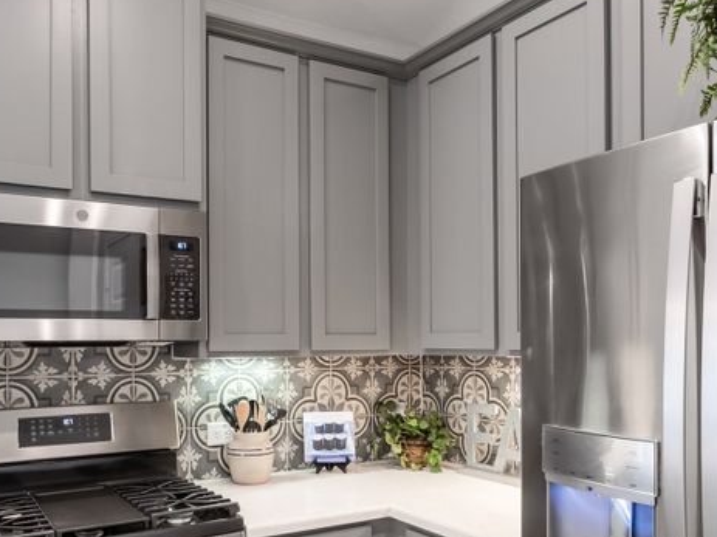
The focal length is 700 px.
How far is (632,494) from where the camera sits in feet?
4.03

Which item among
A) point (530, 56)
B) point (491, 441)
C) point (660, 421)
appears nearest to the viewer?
point (660, 421)

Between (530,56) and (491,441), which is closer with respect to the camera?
(530,56)

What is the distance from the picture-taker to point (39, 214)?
1.91 m

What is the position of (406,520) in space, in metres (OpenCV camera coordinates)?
(0.15, 0.78, 2.11)

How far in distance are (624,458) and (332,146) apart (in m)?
1.72

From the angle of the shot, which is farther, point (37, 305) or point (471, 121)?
point (471, 121)

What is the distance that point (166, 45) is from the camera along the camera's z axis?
2.19m

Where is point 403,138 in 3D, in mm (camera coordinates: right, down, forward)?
(168, -496, 2839)

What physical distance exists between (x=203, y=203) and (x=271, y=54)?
66 cm

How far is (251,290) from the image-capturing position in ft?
7.95

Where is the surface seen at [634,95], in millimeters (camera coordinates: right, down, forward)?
(707, -438, 1921)

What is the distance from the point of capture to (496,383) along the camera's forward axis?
2.70m

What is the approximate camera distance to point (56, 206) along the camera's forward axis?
6.35ft

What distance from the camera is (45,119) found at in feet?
6.51

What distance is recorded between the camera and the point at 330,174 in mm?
2661

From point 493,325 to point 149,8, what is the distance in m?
1.44

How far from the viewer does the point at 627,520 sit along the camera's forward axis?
126 cm

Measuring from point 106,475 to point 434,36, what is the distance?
2.14 metres

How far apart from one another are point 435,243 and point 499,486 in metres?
0.91

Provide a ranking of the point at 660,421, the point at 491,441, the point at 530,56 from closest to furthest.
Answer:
the point at 660,421 → the point at 530,56 → the point at 491,441

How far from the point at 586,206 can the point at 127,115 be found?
1.37 meters
